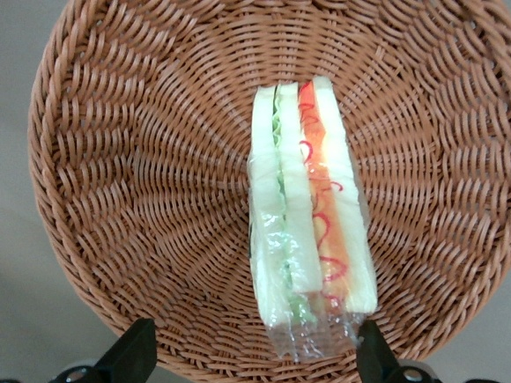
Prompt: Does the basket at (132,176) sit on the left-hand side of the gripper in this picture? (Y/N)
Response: Y

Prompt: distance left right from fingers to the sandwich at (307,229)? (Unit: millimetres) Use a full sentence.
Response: The left/right displacement of the sandwich at (307,229) relative to the tool tip is 23 millimetres to the right.

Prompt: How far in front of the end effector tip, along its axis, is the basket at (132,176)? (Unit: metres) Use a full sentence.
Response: To be level with the basket at (132,176), the gripper must still advance 0.096 metres.

